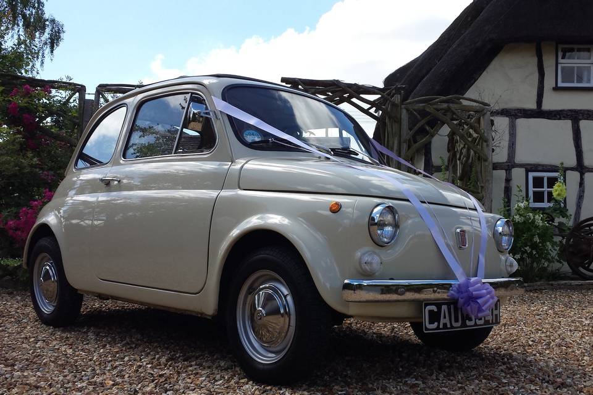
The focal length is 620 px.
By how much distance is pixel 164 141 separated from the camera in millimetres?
4285

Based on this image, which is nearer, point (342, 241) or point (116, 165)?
point (342, 241)

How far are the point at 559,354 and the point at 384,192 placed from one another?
87.5 inches

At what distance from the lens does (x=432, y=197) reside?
346 centimetres

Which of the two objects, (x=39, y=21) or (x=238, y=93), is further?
(x=39, y=21)

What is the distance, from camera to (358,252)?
3.01 meters

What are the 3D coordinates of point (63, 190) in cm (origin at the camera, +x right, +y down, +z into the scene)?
(-192, -6, 512)

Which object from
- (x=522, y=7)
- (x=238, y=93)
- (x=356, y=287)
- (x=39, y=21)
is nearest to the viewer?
(x=356, y=287)

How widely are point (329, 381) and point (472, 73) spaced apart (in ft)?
31.3

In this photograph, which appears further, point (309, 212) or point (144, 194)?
point (144, 194)

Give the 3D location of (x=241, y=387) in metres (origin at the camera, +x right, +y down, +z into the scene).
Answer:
(-0.29, 1.00, 3.26)

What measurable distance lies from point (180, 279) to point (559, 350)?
2.86 m

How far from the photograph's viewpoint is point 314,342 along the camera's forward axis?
3.05m

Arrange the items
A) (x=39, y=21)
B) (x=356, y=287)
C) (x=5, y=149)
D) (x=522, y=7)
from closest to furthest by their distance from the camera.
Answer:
(x=356, y=287) → (x=5, y=149) → (x=522, y=7) → (x=39, y=21)

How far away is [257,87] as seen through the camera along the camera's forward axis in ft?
13.8

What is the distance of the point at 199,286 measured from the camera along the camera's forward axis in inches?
143

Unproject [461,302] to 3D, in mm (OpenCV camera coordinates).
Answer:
(860, 548, 3232)

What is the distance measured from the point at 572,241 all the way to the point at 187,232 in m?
7.95

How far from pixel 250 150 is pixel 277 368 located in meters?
1.32

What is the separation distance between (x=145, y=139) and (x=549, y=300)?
536 centimetres

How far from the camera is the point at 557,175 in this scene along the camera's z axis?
1141cm

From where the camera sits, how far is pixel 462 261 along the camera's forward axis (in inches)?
135

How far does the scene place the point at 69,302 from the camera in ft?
16.1
